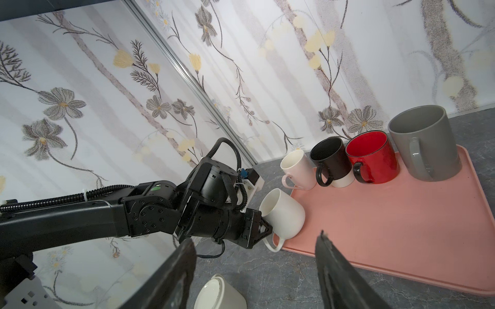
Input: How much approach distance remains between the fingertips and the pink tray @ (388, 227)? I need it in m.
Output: 0.161 meters.
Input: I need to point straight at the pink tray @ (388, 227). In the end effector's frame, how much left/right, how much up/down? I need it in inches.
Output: Right: 9.8 inches, then down: 7.0 inches.
